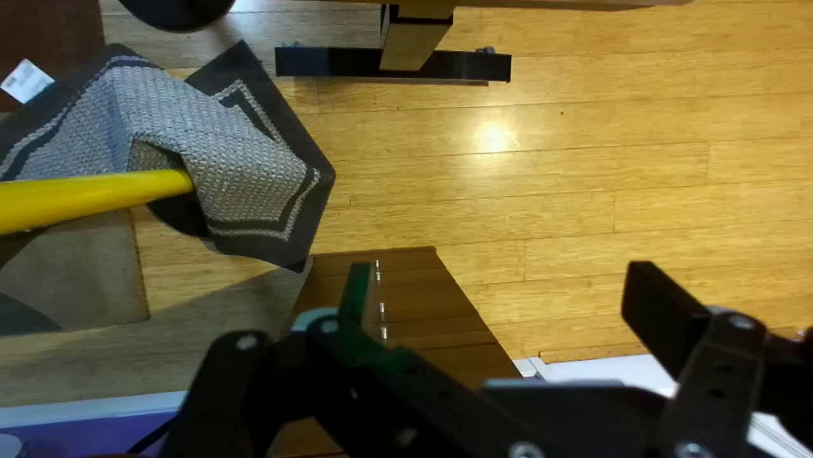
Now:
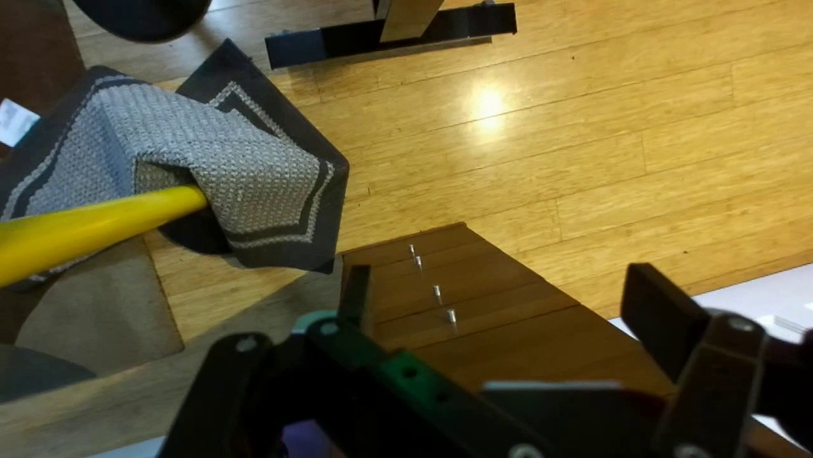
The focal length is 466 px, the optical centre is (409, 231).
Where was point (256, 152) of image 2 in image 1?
[248, 150]
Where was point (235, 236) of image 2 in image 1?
[215, 223]
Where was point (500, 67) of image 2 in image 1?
[493, 109]
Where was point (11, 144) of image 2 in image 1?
[23, 100]
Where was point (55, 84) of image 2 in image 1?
[75, 53]
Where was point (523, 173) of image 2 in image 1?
[497, 211]
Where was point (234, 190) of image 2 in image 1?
[220, 181]
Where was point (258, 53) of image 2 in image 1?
[268, 58]
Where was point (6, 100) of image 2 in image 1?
[25, 60]
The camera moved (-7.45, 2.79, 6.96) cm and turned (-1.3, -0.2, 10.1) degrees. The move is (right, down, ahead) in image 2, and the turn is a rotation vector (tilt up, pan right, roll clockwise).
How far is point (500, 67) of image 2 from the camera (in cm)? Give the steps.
Match in image 1: (493, 109)
Lens distortion: small
Corrected for the turn = (493, 109) rotated by (1.3, 0.2, -10.1) degrees = (471, 84)
Disparity in x = 471 - 500 = -29 px
Pixels from centre = 471 - 409 = 62 px
Depth = (focal length × move right - pixels from centre × move ahead) / disparity = (466 × (-7.45) - 62 × 6.96) / (-29) = (-3471.7 - 431.52) / (-29) = -3903.22 / (-29) = 134.6 cm
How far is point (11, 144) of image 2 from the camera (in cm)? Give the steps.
Match in image 1: (23, 100)
Lens distortion: small
Corrected for the turn = (23, 100) rotated by (1.3, 0.2, -10.1) degrees = (6, 159)
Disparity in y = 159 - 144 = 15 px
Pixels from centre = 159 - 231 = -72 px
Depth = (focal length × move down - pixels from centre × move ahead) / disparity = (466 × 2.79 - (-72) × 6.96) / 15 = (1300.14 - (-501.12)) / 15 = 1801.26 / 15 = 120.1 cm
